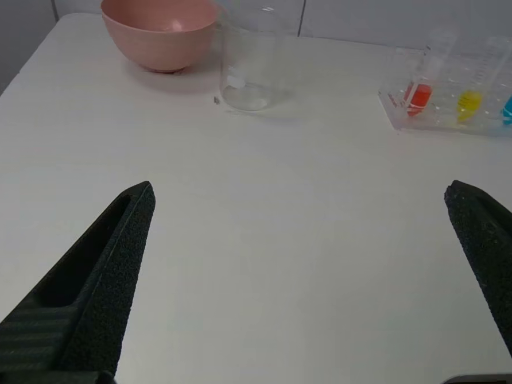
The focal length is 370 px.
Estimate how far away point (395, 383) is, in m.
0.275
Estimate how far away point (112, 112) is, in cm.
42.9
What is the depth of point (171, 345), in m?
0.272
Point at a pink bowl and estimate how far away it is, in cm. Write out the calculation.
Pixel: (142, 32)
Edge pixels: (111, 36), (212, 36)
Size in pixels = 212 - 111 = 101 px
True size ≈ 12.5 cm
Depth = focal length · true size / size in pixels = 370 · 12.5 / 101 = 45.8 cm
